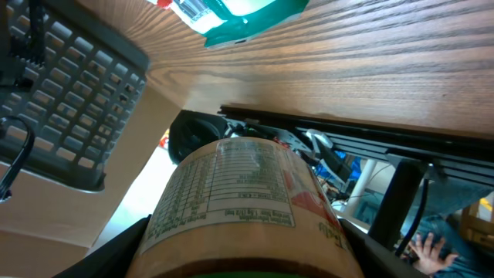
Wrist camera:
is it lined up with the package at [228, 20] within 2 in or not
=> Nope.
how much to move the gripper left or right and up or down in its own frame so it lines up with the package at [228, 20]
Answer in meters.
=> Go 0.014 m left and 0.074 m up.
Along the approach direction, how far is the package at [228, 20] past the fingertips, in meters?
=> 0.154 m in the pointing direction.
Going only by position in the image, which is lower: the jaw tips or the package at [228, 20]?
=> The jaw tips are lower in the image.
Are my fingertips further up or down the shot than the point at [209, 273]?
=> In the shot, the fingertips appear further up.
